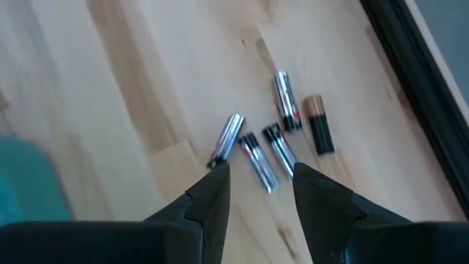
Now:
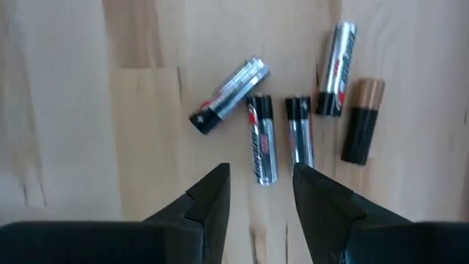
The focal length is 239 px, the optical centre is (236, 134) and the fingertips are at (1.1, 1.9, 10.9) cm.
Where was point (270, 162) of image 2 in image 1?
[269, 175]
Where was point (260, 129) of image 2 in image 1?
[254, 156]
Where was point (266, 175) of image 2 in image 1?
[271, 185]
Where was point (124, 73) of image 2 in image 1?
[156, 155]
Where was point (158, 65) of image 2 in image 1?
[175, 142]
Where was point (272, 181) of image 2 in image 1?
[277, 187]
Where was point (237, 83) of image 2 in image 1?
[228, 133]
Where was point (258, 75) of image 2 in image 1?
[239, 123]
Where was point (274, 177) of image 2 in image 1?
[277, 184]
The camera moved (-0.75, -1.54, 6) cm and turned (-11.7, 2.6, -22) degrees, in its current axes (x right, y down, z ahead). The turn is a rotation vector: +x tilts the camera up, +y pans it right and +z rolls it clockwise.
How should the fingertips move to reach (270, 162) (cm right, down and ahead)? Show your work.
Match in image 1: (269, 175)
Lens distortion: small
Corrected for the turn = (269, 175) rotated by (11.7, -2.6, 22) degrees = (250, 134)
Disparity in y = 134 - 162 = -28 px
Pixels from centre = 134 - 134 = 0 px
Depth = (focal length · move down - pixels from centre · move ahead) / disparity = (239 · (-1.54) - 0 · 6) / (-28) = (-368.06 - 0) / (-28) = -368.06 / (-28) = 13.1 cm
Right of the camera = (x - centre x) · depth / focal length = (270 - 236) · 13.1 / 239 = 1.9 cm
Down from the camera = (y - centre y) · depth / focal length = (162 - 134) · 13.1 / 239 = 1.5 cm
Offset = (right, down, depth) - fingertips = (1.9, 1.5, 13.1) - (1.1, 1.9, 10.9) = (0.8, -0.4, 2.2) cm
Would the fingertips close on that exact spot? no
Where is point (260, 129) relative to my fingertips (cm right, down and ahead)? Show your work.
Match in image 1: (254, 156)
Lens distortion: small
Corrected for the turn = (254, 156) rotated by (11.7, -2.6, 22) degrees = (243, 111)
Disparity in y = 111 - 129 = -18 px
Pixels from centre = 111 - 134 = -23 px
Depth = (focal length · move down - pixels from centre · move ahead) / disparity = (239 · (-1.54) - (-23) · 6) / (-18) = (-368.06 - (-138)) / (-18) = -230.06 / (-18) = 12.8 cm
Right of the camera = (x - centre x) · depth / focal length = (260 - 236) · 12.8 / 239 = 1.3 cm
Down from the camera = (y - centre y) · depth / focal length = (129 - 134) · 12.8 / 239 = -0.3 cm
Offset = (right, down, depth) - fingertips = (1.3, -0.3, 12.8) - (1.1, 1.9, 10.9) = (0.2, -2.2, 1.9) cm
Would the fingertips close on that exact spot? no
